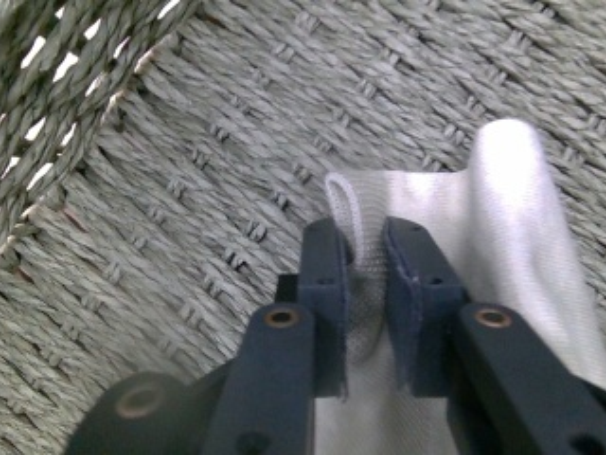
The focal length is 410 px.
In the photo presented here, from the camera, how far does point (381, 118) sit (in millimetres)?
112

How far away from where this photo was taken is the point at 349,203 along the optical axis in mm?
93

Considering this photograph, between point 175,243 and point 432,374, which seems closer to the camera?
point 432,374

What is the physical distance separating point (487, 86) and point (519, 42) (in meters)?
0.014

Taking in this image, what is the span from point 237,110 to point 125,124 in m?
0.033

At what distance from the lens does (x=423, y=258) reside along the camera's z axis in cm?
8.1

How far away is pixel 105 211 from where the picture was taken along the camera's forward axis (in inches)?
4.82

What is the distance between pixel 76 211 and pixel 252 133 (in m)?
0.057

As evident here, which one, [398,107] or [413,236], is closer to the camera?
[413,236]

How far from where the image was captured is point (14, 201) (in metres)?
0.112

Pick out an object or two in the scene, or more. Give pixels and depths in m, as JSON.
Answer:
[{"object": "white sock", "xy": [514, 249], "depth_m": 0.086}, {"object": "grey-green woven basket", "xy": [211, 143], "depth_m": 0.118}]

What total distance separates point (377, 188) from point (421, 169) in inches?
0.55

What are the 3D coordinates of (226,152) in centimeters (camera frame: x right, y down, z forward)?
(-2.2, -2.1, 11.8)

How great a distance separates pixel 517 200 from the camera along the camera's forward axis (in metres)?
0.087

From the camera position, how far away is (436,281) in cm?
7.5

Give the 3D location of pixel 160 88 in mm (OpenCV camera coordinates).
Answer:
(-41, -40, 119)

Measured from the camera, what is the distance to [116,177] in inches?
4.80

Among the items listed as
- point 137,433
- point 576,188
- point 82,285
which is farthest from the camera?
point 82,285
